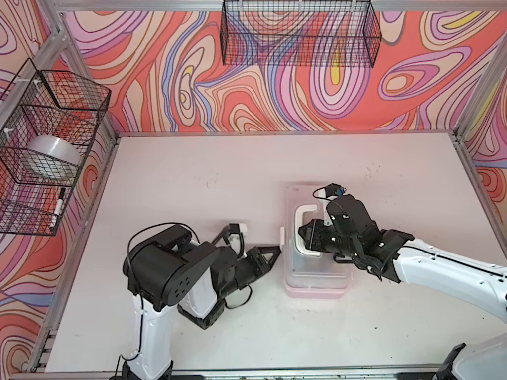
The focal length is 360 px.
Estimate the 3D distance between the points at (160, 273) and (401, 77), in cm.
93.4
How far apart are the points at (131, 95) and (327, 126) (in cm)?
65.6
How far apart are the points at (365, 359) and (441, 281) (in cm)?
36.0
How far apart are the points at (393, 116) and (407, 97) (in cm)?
8.3
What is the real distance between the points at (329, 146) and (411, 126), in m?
0.306
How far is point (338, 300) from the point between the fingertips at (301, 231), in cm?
18.9
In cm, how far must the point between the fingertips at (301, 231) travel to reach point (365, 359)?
30.7
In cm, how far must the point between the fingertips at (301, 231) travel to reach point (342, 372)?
31.0
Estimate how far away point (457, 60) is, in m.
1.089
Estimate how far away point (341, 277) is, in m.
0.800
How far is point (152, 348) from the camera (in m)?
0.598
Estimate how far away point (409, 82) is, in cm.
114.7
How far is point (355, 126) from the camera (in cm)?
125.8
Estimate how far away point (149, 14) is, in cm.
97.0
